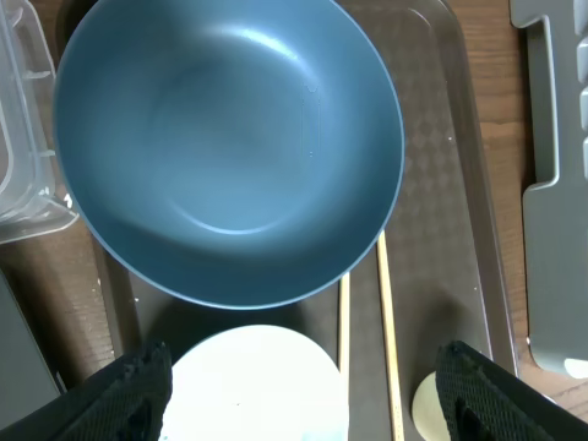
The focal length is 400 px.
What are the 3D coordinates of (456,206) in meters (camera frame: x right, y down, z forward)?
(0.138, -0.012, 0.334)

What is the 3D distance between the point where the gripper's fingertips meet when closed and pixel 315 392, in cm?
17.8

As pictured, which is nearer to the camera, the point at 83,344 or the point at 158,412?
the point at 158,412

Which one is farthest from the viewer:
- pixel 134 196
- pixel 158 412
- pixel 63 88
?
pixel 134 196

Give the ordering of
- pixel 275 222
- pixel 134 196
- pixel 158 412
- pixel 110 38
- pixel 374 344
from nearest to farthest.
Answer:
pixel 158 412 → pixel 110 38 → pixel 134 196 → pixel 275 222 → pixel 374 344

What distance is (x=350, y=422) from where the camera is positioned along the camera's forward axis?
0.959ft

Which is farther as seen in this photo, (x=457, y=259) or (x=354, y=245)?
(x=457, y=259)

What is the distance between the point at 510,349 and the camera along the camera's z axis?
33.4cm

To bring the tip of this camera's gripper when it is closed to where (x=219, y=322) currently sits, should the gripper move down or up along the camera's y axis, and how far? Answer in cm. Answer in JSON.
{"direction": "down", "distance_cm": 3.3}

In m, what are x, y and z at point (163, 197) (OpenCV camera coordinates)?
(-0.082, -0.014, 0.254)

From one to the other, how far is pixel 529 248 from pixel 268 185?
0.250 meters

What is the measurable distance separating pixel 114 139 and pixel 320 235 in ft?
0.461

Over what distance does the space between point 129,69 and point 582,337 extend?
1.278 feet

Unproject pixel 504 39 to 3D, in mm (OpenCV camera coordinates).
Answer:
(196, -169, 364)

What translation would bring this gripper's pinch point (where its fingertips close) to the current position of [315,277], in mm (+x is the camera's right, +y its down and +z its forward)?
(12, 0, 144)

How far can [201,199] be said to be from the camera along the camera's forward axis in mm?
262

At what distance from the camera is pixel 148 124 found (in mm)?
251

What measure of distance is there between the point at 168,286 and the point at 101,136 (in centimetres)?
9.5

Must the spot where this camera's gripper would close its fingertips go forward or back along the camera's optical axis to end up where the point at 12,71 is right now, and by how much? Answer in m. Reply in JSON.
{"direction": "forward", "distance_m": 0.053}

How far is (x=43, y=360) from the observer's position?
0.738 feet

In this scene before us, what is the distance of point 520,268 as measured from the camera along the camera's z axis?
35.7 centimetres

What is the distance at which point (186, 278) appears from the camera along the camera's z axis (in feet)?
0.739

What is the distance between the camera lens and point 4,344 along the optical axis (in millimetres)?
222

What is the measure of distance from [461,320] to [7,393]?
12.55 inches

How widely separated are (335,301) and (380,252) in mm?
52

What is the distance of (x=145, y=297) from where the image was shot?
24.8cm

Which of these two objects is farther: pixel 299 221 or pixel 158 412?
pixel 299 221
